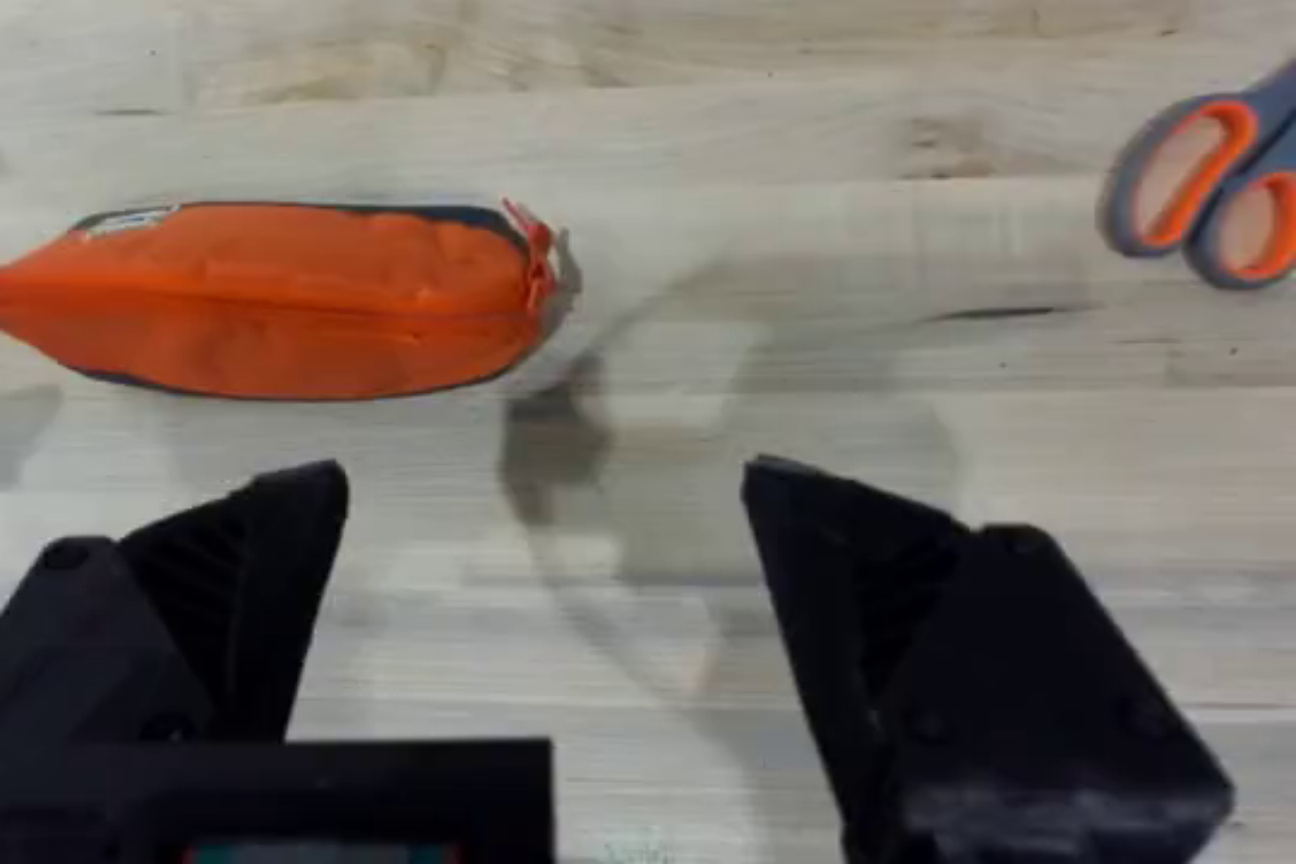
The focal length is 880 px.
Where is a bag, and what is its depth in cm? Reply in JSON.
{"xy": [253, 301], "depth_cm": 32.0}
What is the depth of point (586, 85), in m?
0.389
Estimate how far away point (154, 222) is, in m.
0.359
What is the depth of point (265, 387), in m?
0.372
